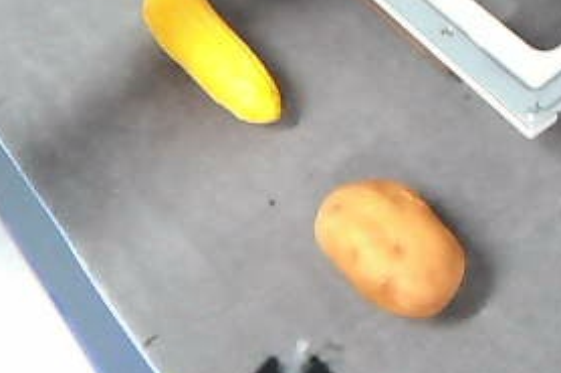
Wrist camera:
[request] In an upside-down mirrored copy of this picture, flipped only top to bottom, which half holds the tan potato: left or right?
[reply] right
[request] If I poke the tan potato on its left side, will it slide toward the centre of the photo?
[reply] no
